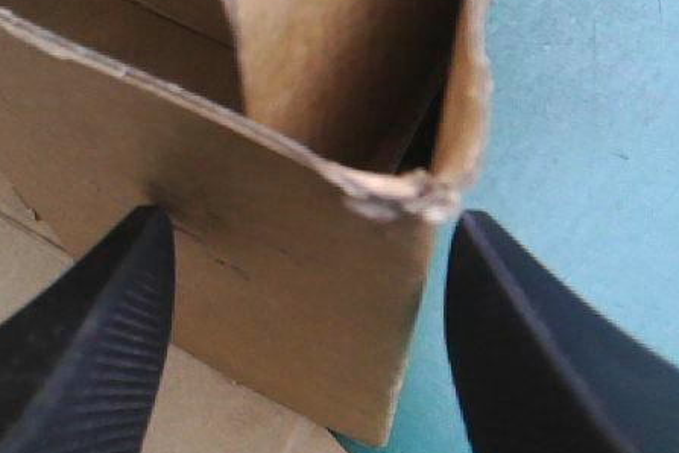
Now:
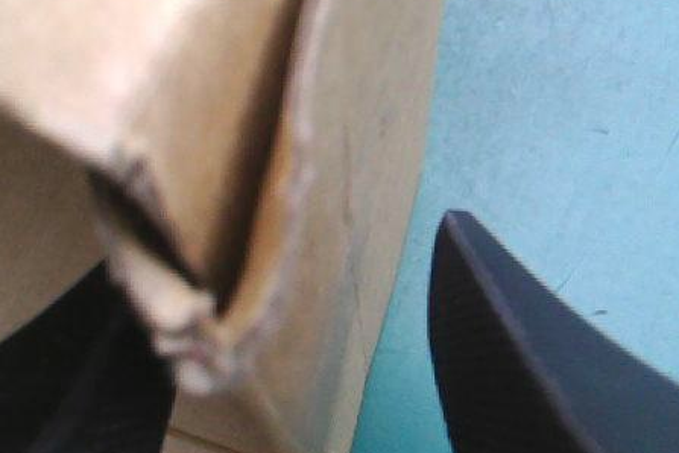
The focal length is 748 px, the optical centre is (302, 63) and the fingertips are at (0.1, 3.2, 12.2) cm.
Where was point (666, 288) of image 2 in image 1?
[656, 303]
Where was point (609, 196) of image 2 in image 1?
[619, 214]
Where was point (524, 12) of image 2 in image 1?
[570, 41]
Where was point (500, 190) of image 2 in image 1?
[519, 192]
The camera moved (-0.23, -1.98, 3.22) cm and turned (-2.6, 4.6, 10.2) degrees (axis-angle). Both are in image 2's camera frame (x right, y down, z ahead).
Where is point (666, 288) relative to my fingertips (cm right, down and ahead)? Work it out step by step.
Match in image 1: (656, 303)
Lens distortion: small
Corrected for the turn = (656, 303) rotated by (2.6, -4.6, -10.2) degrees = (614, 201)
Parallax in y = 201 - 288 = -87 px
Pixels from centre = 201 - 63 = 138 px
Depth = (focal length * move down - pixels from centre * move ahead) / parallax = (748 * (-1.98) - 138 * 3.22) / (-87) = (-1481.04 - 444.36) / (-87) = -1925.4 / (-87) = 22.1 cm
Right of the camera: about 10.6 cm
Down from the camera: about 6.5 cm
Offset = (right, down, depth) - fingertips = (10.6, 6.5, 22.1) - (0.1, 3.2, 12.2) = (10.5, 3.3, 9.9) cm
Would closing now pinch that exact spot? no
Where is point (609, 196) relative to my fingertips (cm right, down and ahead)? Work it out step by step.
Match in image 1: (619, 214)
Lens distortion: small
Corrected for the turn = (619, 214) rotated by (2.6, -4.6, -10.2) degrees = (567, 124)
Parallax in y = 124 - 196 = -72 px
Pixels from centre = 124 - 63 = 61 px
Depth = (focal length * move down - pixels from centre * move ahead) / parallax = (748 * (-1.98) - 61 * 3.22) / (-72) = (-1481.04 - 196.42) / (-72) = -1677.46 / (-72) = 23.3 cm
Right of the camera = (x - centre x) * depth / focal length = (609 - 302) * 23.3 / 748 = 9.6 cm
Down from the camera = (y - centre y) * depth / focal length = (196 - 63) * 23.3 / 748 = 4.1 cm
Offset = (right, down, depth) - fingertips = (9.6, 4.1, 23.3) - (0.1, 3.2, 12.2) = (9.5, 0.9, 11.1) cm
Would closing now pinch that exact spot? no
